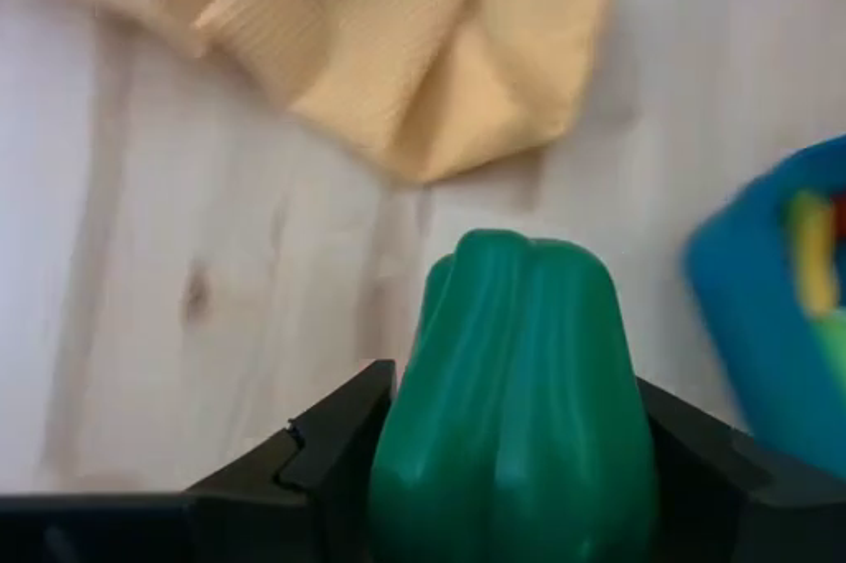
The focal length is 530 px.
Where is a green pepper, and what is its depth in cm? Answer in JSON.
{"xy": [512, 489], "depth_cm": 6.5}
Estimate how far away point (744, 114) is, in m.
0.240
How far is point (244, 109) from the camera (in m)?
0.233
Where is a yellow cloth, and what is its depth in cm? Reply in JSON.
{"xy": [435, 74], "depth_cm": 20.8}
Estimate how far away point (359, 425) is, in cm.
7.6
